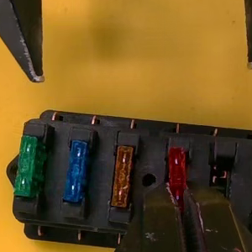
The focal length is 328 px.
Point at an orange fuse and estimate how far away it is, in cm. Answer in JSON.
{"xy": [123, 176], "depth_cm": 11.5}
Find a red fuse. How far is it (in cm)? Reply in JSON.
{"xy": [176, 167], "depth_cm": 11.1}
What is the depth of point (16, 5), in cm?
9.9
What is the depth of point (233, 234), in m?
0.069
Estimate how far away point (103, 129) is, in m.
0.121
